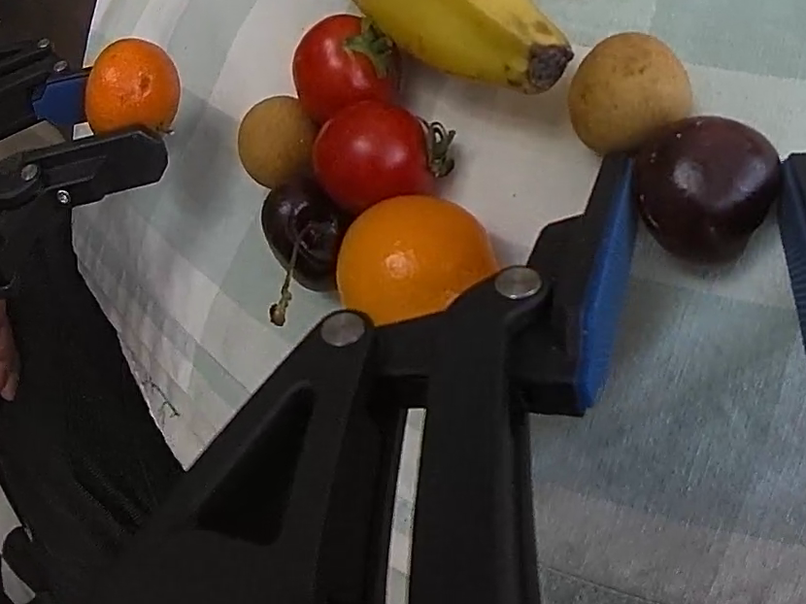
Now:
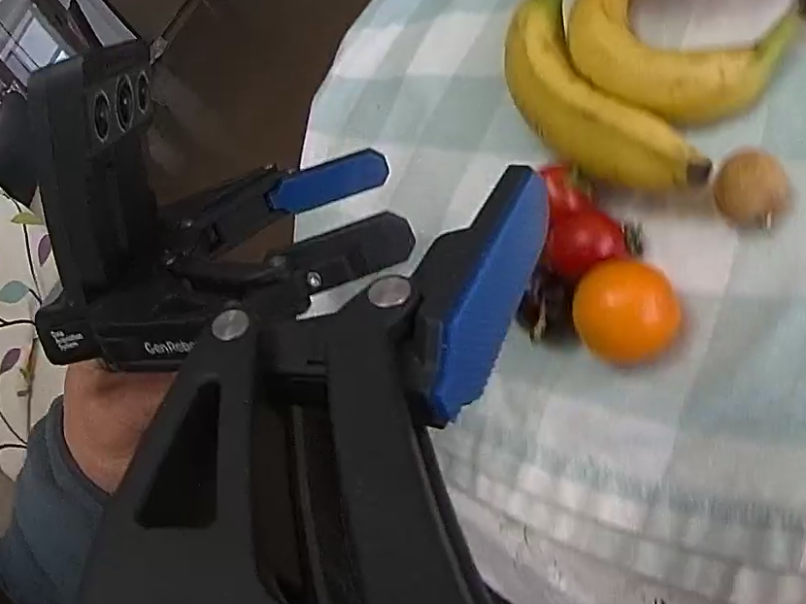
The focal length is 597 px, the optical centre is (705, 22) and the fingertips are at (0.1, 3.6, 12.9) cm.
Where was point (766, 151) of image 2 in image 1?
[660, 42]
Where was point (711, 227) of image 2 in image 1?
[559, 149]
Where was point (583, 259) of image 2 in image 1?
[360, 178]
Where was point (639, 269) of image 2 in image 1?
[443, 213]
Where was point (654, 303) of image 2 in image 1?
[459, 274]
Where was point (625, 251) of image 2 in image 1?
[425, 171]
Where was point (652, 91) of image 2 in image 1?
out of view
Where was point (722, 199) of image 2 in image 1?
[581, 111]
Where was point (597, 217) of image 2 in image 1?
[390, 109]
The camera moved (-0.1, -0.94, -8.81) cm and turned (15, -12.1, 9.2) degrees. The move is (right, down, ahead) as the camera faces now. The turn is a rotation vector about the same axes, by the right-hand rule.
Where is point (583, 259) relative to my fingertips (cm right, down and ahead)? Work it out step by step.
In image 1: (360, 178)
Lens distortion: large, but it has little effect on this depth
Without the rotation = (360, 178) rotated by (-15, 12.1, -9.2) degrees = (524, 384)
Disparity in y = 384 - 259 = 125 px
Pixels from centre = 384 - 22 = 362 px
Depth = (focal length · move down - pixels from centre · move ahead) / disparity = (597 · (-0.94) - 362 · (-8.81)) / 125 = (-561.18 - (-3189.22)) / 125 = 2628.04 / 125 = 21.0 cm
Right of the camera ≈ -4.6 cm
Down from the camera ≈ 9.0 cm
Offset = (right, down, depth) - fingertips = (-4.6, 9.0, 21.0) - (0.1, 3.6, 12.9) = (-4.7, 5.4, 8.1) cm
Between the fingers? no
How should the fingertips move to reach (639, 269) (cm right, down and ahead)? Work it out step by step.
In image 1: (443, 213)
Lens distortion: large, but it has little effect on this depth
Without the rotation = (443, 213) rotated by (-15, 12.1, -9.2) degrees = (606, 420)
Disparity in y = 420 - 269 = 151 px
Pixels from centre = 420 - 22 = 398 px
Depth = (focal length · move down - pixels from centre · move ahead) / disparity = (597 · (-0.94) - 398 · (-8.81)) / 151 = (-561.18 - (-3506.38)) / 151 = 2945.2 / 151 = 19.5 cm
Right of the camera ≈ -2.3 cm
Down from the camera ≈ 8.6 cm
Offset = (right, down, depth) - fingertips = (-2.3, 8.6, 19.5) - (0.1, 3.6, 12.9) = (-2.4, 5.0, 6.6) cm
Between the fingers? no
